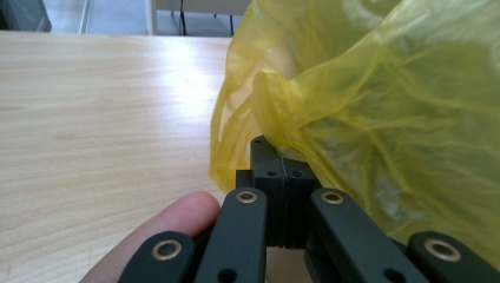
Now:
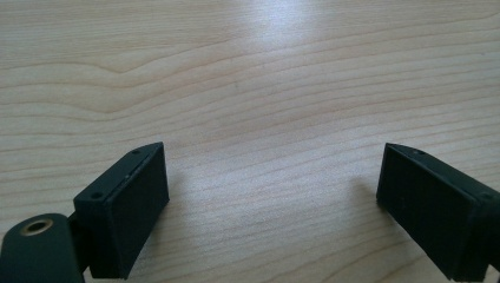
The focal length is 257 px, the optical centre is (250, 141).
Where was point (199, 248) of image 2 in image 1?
out of view
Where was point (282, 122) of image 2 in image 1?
out of view
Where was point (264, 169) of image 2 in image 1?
out of view
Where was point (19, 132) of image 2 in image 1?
out of view
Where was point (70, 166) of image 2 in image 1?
out of view
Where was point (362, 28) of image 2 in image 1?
[134, 204]
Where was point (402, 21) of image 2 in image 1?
[166, 195]
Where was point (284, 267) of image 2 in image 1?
out of view
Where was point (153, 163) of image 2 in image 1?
on the gripper
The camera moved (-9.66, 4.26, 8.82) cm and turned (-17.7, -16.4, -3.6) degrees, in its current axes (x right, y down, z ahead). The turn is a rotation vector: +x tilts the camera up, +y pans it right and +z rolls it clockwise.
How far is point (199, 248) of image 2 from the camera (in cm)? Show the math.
In image 1: out of view, so can't triangulate
Depth ≈ 9.3 cm
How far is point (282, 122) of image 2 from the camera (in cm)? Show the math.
In image 1: out of view, so can't triangulate
Depth ≈ 11.7 cm
